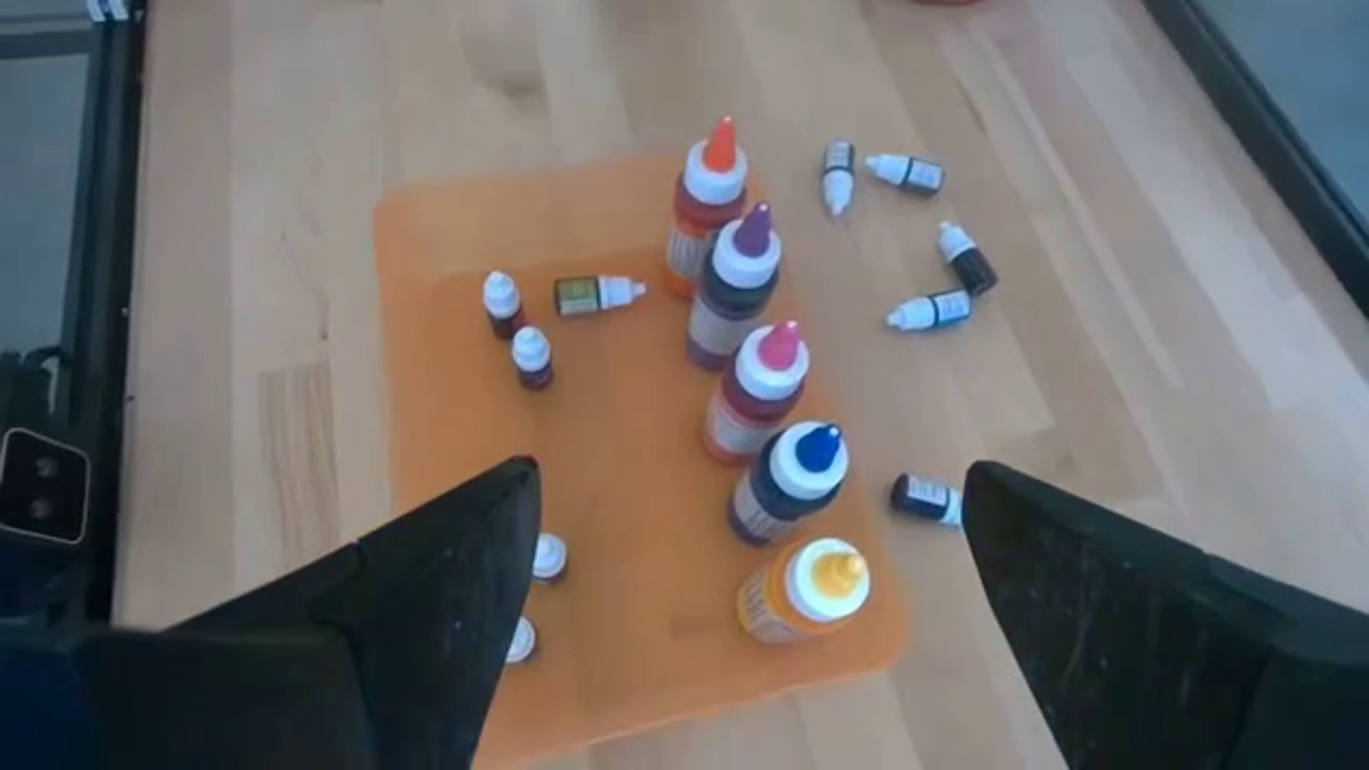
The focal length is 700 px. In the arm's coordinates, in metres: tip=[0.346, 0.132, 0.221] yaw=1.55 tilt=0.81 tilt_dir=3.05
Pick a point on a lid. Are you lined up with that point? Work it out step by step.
Lid: at (766, 377)
Going straight down, the gripper lands at: (671, 646)
Gap right in the picture ≈ 0.031 m
Gap up in the picture ≈ 0.091 m
Picture right, in the arm's axes = (cos(yaw), sin(yaw)) = (cos(1.55), sin(1.55)) = (0.021, 1.000)
Picture up, in the arm's axes = (-sin(yaw), cos(yaw)) = (-1.000, 0.021)
Move = gap right * picture right + gap up * picture up = 0.031 * (0.021, 1.000) + 0.091 * (-1.000, 0.021) = (-0.090, 0.033) m
Target = tip + move = (0.346, 0.132) + (-0.090, 0.033) = (0.256, 0.165) m
Distance to move = sqrt((-0.090)^2 + 0.033^2) = 0.096 m
Lined up (within 0.02 m)? 0.096 >= 0.02, so no
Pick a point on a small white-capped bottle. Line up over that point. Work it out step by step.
Small white-capped bottle: at (933, 311)
Going straight down, the gripper lands at: (671, 646)
Gap right in the picture ≈ 0.144 m
Gap up in the picture ≈ 0.176 m
Picture right, in the arm's axes = (cos(yaw), sin(yaw)) = (cos(1.55), sin(1.55)) = (0.021, 1.000)
Picture up, in the arm's axes = (-sin(yaw), cos(yaw)) = (-1.000, 0.021)
Move = gap right * picture right + gap up * picture up = 0.144 * (0.021, 1.000) + 0.176 * (-1.000, 0.021) = (-0.173, 0.148) m
Target = tip + move = (0.346, 0.132) + (-0.173, 0.148) = (0.173, 0.280) m
Distance to move = sqrt((-0.173)^2 + 0.148^2) = 0.228 m
Lined up to begin with (within 0.02 m)? 0.228 >= 0.02, so no
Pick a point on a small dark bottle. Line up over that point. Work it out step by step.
Small dark bottle: at (967, 259)
Going straight down, the gripper lands at: (671, 646)
Gap right in the picture ≈ 0.171 m
Gap up in the picture ≈ 0.212 m
Picture right, in the arm's axes = (cos(yaw), sin(yaw)) = (cos(1.55), sin(1.55)) = (0.021, 1.000)
Picture up, in the arm's axes = (-sin(yaw), cos(yaw)) = (-1.000, 0.021)
Move = gap right * picture right + gap up * picture up = 0.171 * (0.021, 1.000) + 0.212 * (-1.000, 0.021) = (-0.208, 0.175) m
Target = tip + move = (0.346, 0.132) + (-0.208, 0.175) = (0.138, 0.307) m
Distance to move = sqrt((-0.208)^2 + 0.175^2) = 0.272 m
Lined up to begin with (within 0.02 m)? 0.272 >= 0.02, so no
